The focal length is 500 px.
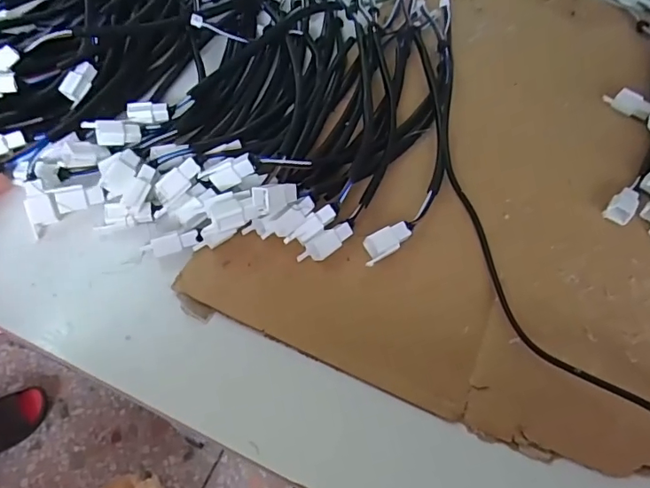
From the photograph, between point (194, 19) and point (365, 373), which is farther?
point (194, 19)

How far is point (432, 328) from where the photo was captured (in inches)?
12.01

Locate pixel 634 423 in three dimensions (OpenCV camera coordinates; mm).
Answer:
(171, 99, 274)

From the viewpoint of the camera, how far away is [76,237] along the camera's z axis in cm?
33.5

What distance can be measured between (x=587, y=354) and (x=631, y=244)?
106mm

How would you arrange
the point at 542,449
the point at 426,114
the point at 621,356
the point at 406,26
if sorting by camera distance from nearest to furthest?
the point at 542,449 < the point at 621,356 < the point at 426,114 < the point at 406,26

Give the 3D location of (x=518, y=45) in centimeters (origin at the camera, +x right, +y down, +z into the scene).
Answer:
(19.1, -19.6, 49.0)

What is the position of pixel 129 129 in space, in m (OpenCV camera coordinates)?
(-0.146, -0.086, 0.372)

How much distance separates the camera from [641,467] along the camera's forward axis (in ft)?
0.884

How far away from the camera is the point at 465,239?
1.128 feet

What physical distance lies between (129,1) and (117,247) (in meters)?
0.249

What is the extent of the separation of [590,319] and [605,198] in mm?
106

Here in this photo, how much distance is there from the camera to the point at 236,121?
0.412 metres

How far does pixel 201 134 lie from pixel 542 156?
0.905 ft

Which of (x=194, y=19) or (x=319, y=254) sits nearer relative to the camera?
(x=319, y=254)

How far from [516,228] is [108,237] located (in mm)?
284

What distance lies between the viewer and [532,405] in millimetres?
283

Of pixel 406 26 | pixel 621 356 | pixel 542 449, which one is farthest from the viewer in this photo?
pixel 406 26

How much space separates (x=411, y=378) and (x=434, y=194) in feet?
0.450

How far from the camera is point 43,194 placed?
1.088 feet

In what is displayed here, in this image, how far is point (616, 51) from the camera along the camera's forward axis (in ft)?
1.592

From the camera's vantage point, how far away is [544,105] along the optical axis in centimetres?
43.2

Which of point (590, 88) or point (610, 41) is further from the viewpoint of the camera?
point (610, 41)
